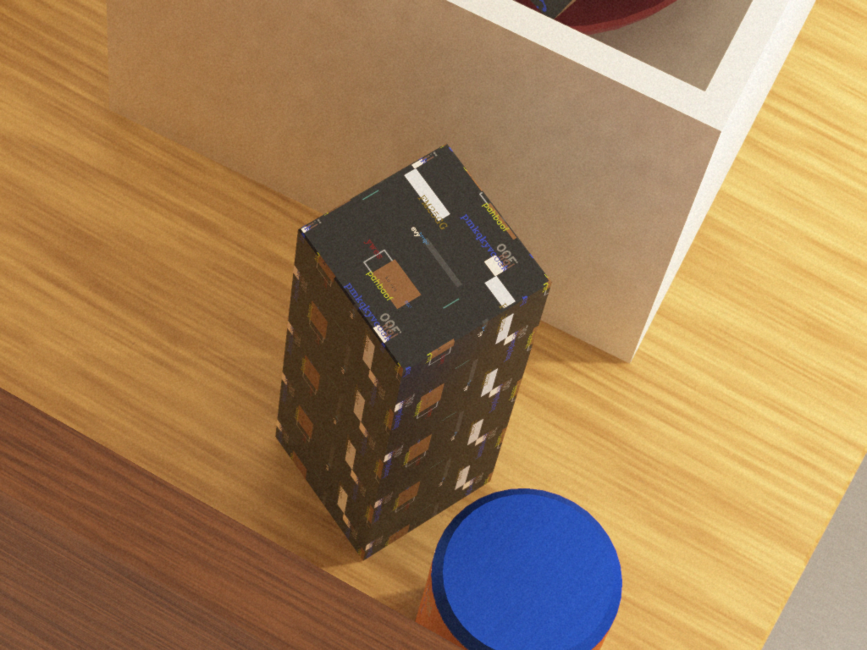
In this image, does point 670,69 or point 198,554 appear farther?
point 670,69

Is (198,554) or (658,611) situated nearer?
(198,554)

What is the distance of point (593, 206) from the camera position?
114.2 cm

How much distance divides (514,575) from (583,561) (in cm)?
2.8

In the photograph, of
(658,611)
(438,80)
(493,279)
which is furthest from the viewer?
(658,611)

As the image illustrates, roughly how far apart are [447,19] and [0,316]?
274 mm

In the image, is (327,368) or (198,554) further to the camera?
(327,368)

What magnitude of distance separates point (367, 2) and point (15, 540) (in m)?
0.493

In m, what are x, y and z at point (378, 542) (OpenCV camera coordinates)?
(-0.023, 0.091, 1.189)

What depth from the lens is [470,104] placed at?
3.671ft

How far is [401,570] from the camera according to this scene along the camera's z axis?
120.0 cm

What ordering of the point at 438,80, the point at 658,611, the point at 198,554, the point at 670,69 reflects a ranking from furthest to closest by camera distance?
the point at 670,69, the point at 658,611, the point at 438,80, the point at 198,554

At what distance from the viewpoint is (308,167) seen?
1232 millimetres

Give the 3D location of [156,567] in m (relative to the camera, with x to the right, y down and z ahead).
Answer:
(-0.059, 0.051, 0.602)

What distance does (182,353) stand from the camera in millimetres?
1231

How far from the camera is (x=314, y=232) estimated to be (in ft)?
3.382

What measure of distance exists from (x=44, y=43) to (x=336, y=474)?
0.263 m

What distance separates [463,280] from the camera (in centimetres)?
102.8

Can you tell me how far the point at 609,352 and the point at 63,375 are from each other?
0.781 ft

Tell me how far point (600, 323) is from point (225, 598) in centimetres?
64.2

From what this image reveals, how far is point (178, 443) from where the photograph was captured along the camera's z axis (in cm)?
121.4

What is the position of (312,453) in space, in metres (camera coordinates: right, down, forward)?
(-0.050, 0.053, 1.179)

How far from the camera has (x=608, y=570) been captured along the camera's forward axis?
3.581 feet
